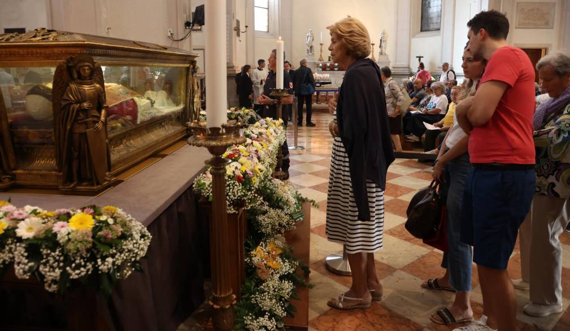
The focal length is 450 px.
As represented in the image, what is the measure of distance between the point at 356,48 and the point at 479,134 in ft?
3.04

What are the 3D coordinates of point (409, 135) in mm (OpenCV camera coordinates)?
(2555, -610, 9266)

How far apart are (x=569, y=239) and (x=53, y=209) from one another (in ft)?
14.9

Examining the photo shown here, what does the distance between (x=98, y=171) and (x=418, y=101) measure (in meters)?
9.92

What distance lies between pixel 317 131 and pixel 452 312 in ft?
30.3

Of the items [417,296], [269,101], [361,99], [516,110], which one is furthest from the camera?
[269,101]

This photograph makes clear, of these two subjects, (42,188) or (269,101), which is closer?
(42,188)

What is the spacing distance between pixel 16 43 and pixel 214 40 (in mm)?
1267

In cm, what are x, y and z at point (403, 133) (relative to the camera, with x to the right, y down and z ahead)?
(241, -66, 920)

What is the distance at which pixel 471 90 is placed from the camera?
2699 millimetres

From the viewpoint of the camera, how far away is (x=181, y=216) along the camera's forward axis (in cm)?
278

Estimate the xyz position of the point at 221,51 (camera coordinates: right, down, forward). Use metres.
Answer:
(-0.25, -0.45, 1.77)

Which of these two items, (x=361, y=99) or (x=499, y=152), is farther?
(x=361, y=99)

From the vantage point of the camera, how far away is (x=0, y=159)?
8.05 feet

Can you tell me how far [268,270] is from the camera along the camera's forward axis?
115 inches

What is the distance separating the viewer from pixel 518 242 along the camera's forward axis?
4.45 meters

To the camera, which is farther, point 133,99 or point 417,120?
point 417,120

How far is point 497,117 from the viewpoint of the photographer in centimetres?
224

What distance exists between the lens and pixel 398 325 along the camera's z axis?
9.45ft

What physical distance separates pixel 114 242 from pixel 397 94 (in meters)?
7.00

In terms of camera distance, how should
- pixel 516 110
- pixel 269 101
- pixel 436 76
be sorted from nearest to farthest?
pixel 516 110, pixel 269 101, pixel 436 76

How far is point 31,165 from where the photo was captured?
2506 mm

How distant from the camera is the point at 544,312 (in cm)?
301
